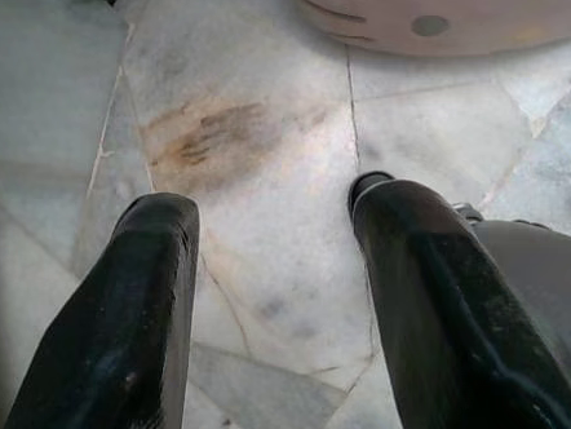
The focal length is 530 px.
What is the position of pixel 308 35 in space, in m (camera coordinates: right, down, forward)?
(0.027, -0.212, 0.614)

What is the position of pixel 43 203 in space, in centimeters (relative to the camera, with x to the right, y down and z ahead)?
(-31.3, -1.4, 66.0)

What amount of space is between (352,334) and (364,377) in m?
0.06

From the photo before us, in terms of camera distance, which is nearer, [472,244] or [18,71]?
[472,244]

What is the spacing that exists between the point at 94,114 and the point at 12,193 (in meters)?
0.15

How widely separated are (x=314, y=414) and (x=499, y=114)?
42.1 centimetres

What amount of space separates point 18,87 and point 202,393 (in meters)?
0.45

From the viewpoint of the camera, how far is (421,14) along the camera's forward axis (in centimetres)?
46.6

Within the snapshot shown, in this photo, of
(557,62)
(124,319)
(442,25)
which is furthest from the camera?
(557,62)

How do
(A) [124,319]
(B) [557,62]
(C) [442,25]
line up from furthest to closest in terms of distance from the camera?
(B) [557,62], (C) [442,25], (A) [124,319]

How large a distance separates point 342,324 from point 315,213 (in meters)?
0.14

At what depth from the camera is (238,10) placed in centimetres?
61.4

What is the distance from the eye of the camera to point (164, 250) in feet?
0.23

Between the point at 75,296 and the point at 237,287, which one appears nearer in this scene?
the point at 75,296

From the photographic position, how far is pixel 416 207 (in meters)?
0.09

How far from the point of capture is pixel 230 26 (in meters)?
0.62

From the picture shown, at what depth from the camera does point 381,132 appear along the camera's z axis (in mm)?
624

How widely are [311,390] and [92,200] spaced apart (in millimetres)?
362

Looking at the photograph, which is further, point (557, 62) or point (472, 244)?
point (557, 62)

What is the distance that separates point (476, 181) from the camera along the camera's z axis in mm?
627

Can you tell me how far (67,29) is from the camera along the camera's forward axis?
626 millimetres

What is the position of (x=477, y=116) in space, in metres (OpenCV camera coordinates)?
(0.219, -0.113, 0.617)

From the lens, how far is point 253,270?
652 millimetres
